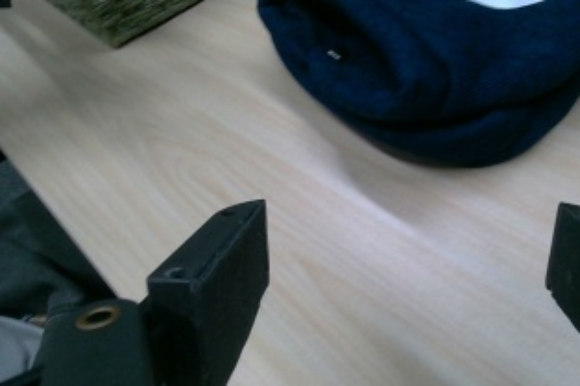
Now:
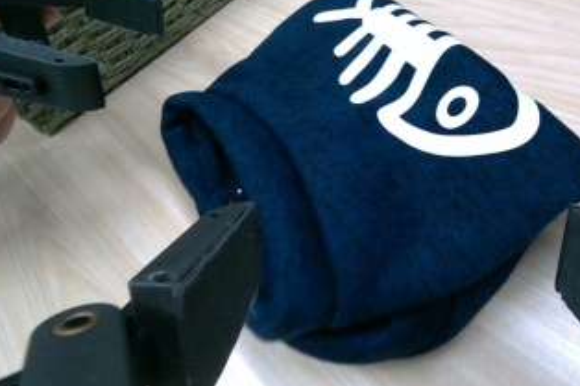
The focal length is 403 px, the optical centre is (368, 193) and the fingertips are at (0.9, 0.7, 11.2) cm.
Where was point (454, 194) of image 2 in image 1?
[533, 27]
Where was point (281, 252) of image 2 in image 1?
[404, 48]
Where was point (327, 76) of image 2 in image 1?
out of view
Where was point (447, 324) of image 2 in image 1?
[525, 133]
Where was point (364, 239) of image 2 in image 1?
[468, 46]
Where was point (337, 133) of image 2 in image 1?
out of view
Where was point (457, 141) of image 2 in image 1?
out of view
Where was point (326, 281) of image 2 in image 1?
[441, 68]
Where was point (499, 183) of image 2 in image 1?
[572, 12]
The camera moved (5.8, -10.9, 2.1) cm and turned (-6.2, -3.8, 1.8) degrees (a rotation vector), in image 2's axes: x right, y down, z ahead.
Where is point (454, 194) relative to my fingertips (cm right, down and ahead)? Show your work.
Match in image 1: (533, 27)
Lens distortion: small
Without the rotation = (533, 27) rotated by (6.2, 3.8, -1.8) degrees = (569, -39)
Shift in y = -39 − 194 = -233 px
Pixels from centre = -39 − 193 = -232 px
Depth = (focal length × move down − pixels from centre × move ahead) / shift = (403 × (-10.9) − (-232) × 2.1) / (-233) = (-4392.7 − (-487.2)) / (-233) = -3905.5 / (-233) = 16.8 cm
Right of the camera = (x − centre x) × depth / focal length = (454 − 368) × 16.8 / 403 = 3.6 cm
Down from the camera = (y − centre y) × depth / focal length = (194 − 193) × 16.8 / 403 = 0.0 cm
Offset = (right, down, depth) − fingertips = (3.6, 0.0, 16.8) − (0.9, 0.7, 11.2) = (2.7, -0.7, 5.6) cm
Between the fingers? no
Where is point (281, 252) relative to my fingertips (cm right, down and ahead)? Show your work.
Match in image 1: (404, 48)
Lens distortion: small
Without the rotation = (404, 48) rotated by (6.2, 3.8, -1.8) degrees = (428, -6)
Shift in y = -6 − 252 = -258 px
Pixels from centre = -6 − 193 = -199 px
Depth = (focal length × move down − pixels from centre × move ahead) / shift = (403 × (-10.9) − (-199) × 2.1) / (-258) = (-4392.7 − (-417.9)) / (-258) = -3974.8 / (-258) = 15.4 cm
Right of the camera = (x − centre x) × depth / focal length = (281 − 368) × 15.4 / 403 = -3.3 cm
Down from the camera = (y − centre y) × depth / focal length = (252 − 193) × 15.4 / 403 = 2.3 cm
Offset = (right, down, depth) − fingertips = (-3.3, 2.3, 15.4) − (0.9, 0.7, 11.2) = (-4.2, 1.6, 4.2) cm
Between the fingers? no
